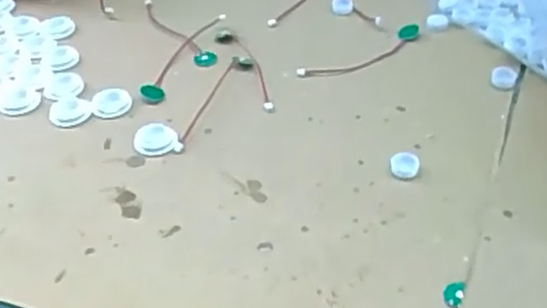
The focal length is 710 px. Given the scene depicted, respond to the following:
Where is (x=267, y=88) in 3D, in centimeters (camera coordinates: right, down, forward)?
(-0.3, -3.9, 42.6)

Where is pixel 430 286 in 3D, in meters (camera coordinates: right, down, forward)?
(0.069, 0.058, 0.309)

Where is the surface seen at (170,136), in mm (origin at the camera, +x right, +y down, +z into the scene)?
(-56, -10, 393)

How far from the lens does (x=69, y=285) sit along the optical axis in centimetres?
32.8

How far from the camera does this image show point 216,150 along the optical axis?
1.290 ft

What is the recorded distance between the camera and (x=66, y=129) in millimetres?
409

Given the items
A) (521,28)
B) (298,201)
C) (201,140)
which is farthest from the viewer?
(521,28)

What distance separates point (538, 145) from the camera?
378mm

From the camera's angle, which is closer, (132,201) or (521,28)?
(132,201)

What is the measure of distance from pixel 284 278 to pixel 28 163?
161mm

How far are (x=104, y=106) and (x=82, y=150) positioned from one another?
34 mm

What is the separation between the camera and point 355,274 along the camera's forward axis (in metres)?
0.318

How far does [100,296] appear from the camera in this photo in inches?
12.63

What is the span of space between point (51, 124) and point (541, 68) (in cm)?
28.7

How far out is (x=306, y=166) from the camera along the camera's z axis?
374mm

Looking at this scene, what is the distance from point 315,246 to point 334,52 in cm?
15.9

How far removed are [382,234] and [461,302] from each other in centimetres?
5.2

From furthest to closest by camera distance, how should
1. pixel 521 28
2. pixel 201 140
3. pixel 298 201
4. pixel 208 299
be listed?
pixel 521 28 > pixel 201 140 > pixel 298 201 > pixel 208 299

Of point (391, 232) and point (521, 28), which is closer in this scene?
point (391, 232)

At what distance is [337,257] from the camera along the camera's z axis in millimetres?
326

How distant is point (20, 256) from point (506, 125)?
0.259 meters

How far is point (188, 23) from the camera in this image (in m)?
0.481

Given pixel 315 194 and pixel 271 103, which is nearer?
pixel 315 194
